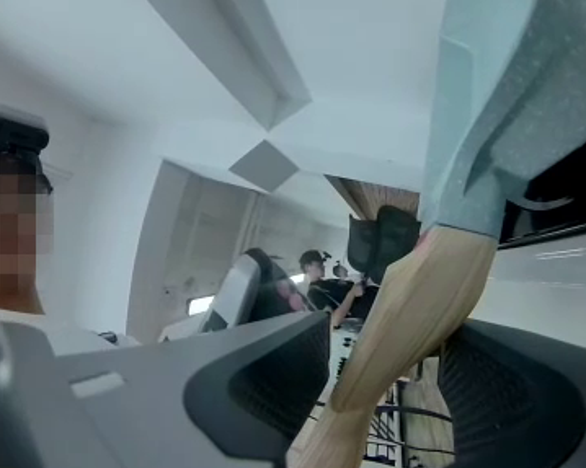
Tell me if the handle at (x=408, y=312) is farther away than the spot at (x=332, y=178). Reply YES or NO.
NO
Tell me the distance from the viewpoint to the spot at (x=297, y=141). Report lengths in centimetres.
The camera is 88.0 centimetres from the spot at (x=297, y=141).
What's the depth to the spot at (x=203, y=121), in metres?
About 1.032 metres.
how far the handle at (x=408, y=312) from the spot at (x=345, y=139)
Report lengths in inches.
I'd say 32.7 inches.
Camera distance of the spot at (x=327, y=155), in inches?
Maybe 36.1 inches.
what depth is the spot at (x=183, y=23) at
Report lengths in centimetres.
46.8 centimetres, roughly.
